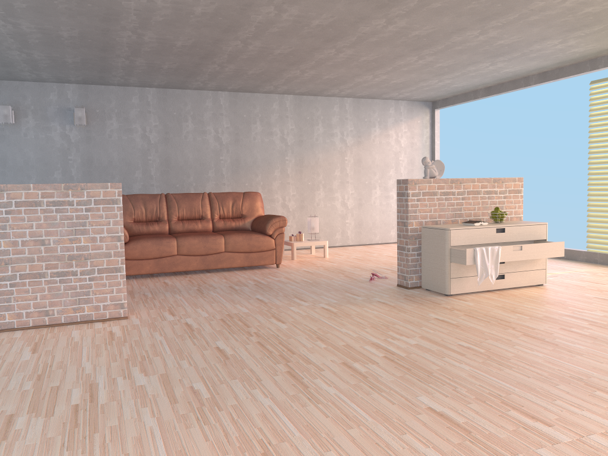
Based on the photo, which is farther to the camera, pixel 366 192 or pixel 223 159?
pixel 366 192

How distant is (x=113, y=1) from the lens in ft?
13.5

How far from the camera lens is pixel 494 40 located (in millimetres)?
5417

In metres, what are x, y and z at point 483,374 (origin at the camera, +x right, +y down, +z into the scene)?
(0.93, 0.76, 2.73)

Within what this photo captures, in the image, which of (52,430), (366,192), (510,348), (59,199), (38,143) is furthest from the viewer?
(366,192)

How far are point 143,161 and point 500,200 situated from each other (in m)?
4.88

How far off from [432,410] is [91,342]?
229cm

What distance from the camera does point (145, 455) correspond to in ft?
6.46

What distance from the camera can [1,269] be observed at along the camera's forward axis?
3758 mm

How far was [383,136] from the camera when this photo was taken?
29.5ft

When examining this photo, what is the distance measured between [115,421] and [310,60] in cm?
482

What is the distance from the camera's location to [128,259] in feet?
19.4

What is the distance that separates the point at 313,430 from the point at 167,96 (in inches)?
254

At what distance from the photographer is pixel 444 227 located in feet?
15.4

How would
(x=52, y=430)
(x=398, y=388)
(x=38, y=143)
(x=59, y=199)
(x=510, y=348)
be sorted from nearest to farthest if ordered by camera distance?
(x=52, y=430) → (x=398, y=388) → (x=510, y=348) → (x=59, y=199) → (x=38, y=143)

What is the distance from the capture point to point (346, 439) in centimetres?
206

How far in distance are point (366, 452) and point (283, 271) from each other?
4387 millimetres

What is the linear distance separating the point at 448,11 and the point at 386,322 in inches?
106

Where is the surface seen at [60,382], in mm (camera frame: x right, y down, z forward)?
(-1272, 807, 2747)

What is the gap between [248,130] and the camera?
811 cm

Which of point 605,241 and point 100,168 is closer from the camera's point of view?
point 605,241

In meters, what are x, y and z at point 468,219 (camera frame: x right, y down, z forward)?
(1.64, -0.08, 5.27)

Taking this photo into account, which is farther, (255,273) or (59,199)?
(255,273)
